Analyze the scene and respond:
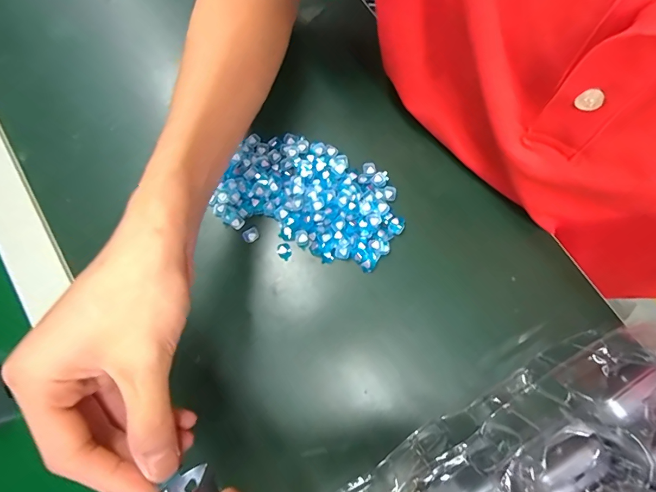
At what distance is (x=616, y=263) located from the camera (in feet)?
0.920

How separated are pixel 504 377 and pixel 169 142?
0.921 ft

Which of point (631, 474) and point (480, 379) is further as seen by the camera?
point (480, 379)

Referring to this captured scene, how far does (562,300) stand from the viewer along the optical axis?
0.307m

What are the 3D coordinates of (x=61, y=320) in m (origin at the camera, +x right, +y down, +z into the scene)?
(-0.120, 0.033, 0.179)

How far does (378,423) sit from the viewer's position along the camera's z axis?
1.027 feet

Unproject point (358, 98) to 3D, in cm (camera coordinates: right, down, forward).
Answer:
(3.1, -14.7, 38.5)

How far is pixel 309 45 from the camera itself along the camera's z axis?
0.377 metres

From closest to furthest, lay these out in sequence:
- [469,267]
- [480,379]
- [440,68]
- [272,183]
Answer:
[440,68]
[480,379]
[272,183]
[469,267]

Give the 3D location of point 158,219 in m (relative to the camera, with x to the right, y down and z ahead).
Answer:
(-0.086, -0.014, 0.201)

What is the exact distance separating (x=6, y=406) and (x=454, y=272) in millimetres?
381

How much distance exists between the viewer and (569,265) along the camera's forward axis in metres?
0.318

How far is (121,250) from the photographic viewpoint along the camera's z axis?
0.630ft

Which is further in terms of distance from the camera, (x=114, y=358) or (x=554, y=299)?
(x=554, y=299)

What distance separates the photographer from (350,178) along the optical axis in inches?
12.89

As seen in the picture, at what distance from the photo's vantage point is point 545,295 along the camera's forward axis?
0.313m

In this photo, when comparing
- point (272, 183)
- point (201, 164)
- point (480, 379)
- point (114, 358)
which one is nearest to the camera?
point (114, 358)

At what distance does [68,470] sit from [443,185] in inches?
13.72

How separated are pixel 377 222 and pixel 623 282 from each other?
0.187m

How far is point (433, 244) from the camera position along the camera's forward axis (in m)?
0.381

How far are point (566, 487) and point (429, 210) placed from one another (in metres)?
0.243

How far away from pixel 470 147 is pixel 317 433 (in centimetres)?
26.0

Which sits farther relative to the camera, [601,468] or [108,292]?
[601,468]
